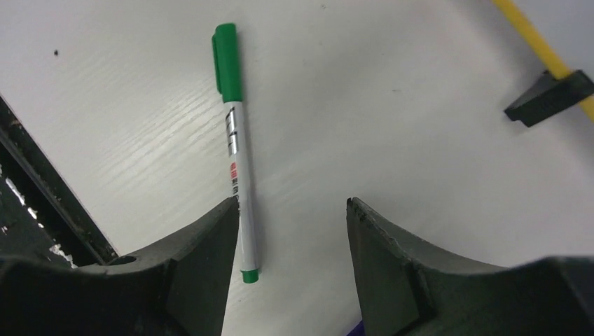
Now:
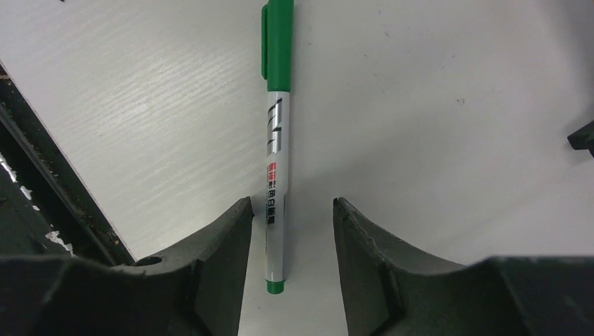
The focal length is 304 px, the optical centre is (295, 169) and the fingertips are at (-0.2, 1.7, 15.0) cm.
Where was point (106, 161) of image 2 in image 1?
[98, 181]
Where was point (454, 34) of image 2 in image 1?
[380, 35]
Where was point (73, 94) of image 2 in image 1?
[69, 127]
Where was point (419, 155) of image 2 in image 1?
[367, 142]
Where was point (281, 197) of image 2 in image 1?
[243, 192]
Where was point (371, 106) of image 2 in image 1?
[316, 105]
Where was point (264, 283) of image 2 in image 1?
[240, 275]
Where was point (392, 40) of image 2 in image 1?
[326, 48]
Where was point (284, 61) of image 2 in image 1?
[234, 76]
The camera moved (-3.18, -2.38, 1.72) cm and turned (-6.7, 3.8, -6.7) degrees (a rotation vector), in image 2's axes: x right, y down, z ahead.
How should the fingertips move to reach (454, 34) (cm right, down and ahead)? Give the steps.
In image 1: (380, 35)
Lens distortion: small
Corrected for the turn = (380, 35) rotated by (6.7, -3.8, 6.7) degrees = (381, 4)
Disparity in x = 381 - 454 = -73 px
Pixels from centre = 381 - 295 = 86 px
Depth = (focal length · move right - pixels from centre · move ahead) / disparity = (304 · (-3.18) - 86 · 1.72) / (-73) = (-966.72 - 147.92) / (-73) = -1114.64 / (-73) = 15.3 cm
Right of the camera = (x - centre x) · depth / focal length = (454 - 295) · 15.3 / 304 = 8.0 cm
Down from the camera = (y - centre y) · depth / focal length = (34 - 169) · 15.3 / 304 = -6.8 cm
From the fingertips = (right, down, depth) - fingertips = (8.0, -6.8, 15.3) - (-0.2, 1.7, 15.0) = (8.2, -8.5, 0.3) cm
If I closed now, would that point be between the fingertips? no
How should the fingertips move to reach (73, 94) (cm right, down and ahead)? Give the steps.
In image 1: (69, 127)
Lens distortion: small
Corrected for the turn = (69, 127) rotated by (6.7, -3.8, 6.7) degrees = (38, 57)
Disparity in y = 57 - 94 = -37 px
Pixels from centre = 57 - 169 = -112 px
Depth = (focal length · move down - pixels from centre · move ahead) / disparity = (304 · (-2.38) - (-112) · 1.72) / (-37) = (-723.52 - (-192.64)) / (-37) = -530.88 / (-37) = 14.3 cm
Right of the camera ≈ -10.6 cm
Down from the camera ≈ -3.6 cm
From the fingertips = (right, down, depth) - fingertips = (-10.6, -3.6, 14.3) - (-0.2, 1.7, 15.0) = (-10.4, -5.3, -0.7) cm
If I closed now, would that point be between the fingertips? no
